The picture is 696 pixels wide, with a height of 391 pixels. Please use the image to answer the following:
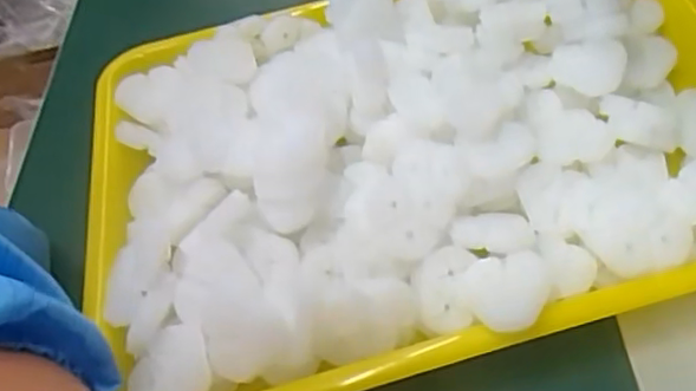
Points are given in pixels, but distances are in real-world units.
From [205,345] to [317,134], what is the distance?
10.5 centimetres

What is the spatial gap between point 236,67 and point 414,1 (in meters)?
0.104

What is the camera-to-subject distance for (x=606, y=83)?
344mm

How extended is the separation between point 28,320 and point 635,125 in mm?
262

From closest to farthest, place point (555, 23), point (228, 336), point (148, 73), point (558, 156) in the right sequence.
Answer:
point (228, 336)
point (558, 156)
point (555, 23)
point (148, 73)

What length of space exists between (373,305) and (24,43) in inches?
30.05

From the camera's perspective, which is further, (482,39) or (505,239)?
(482,39)

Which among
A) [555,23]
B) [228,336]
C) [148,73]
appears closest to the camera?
[228,336]

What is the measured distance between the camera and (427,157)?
32.0 cm

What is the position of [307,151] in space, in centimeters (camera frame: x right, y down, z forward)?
(-1.7, -2.0, 33.4)

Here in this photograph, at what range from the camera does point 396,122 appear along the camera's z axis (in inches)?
13.36

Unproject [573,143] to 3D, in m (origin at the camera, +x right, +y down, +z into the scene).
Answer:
(0.107, -0.025, 0.334)

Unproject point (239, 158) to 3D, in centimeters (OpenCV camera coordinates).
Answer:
(-5.0, -1.8, 35.2)

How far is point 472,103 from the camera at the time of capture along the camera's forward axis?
33.6 centimetres

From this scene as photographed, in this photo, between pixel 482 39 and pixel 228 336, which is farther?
pixel 482 39

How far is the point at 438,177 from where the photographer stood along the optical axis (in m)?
0.314

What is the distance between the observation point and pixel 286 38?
42.1cm

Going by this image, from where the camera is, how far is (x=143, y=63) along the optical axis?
1.405 ft

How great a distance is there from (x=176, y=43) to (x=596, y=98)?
9.36 inches

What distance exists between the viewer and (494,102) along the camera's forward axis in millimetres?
343

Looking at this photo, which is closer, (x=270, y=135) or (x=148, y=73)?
(x=270, y=135)

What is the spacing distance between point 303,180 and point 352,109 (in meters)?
0.057

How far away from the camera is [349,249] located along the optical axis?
319 mm
